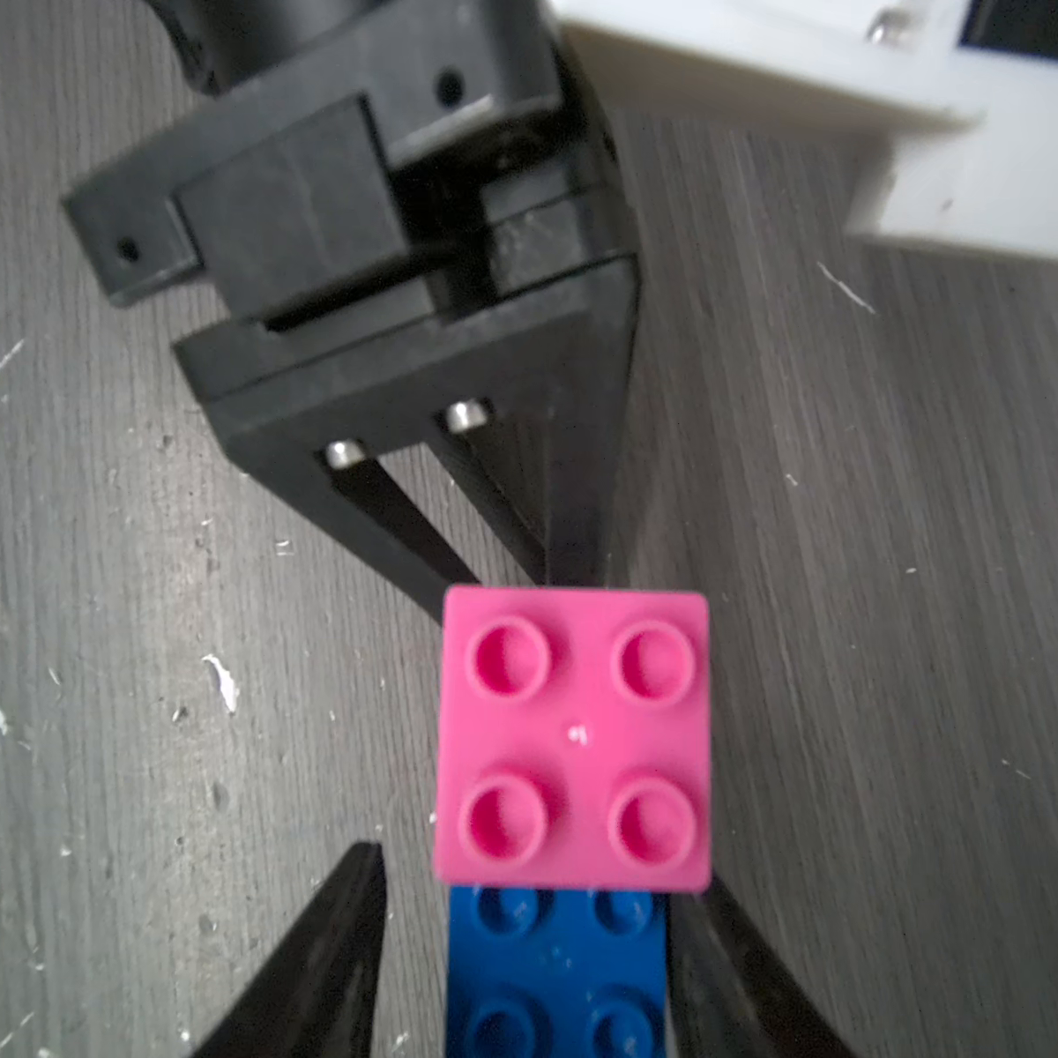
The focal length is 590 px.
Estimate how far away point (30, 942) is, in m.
0.148
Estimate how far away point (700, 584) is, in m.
0.168
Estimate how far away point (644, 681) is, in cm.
7.0
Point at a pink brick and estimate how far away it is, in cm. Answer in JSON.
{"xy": [577, 674], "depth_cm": 7.0}
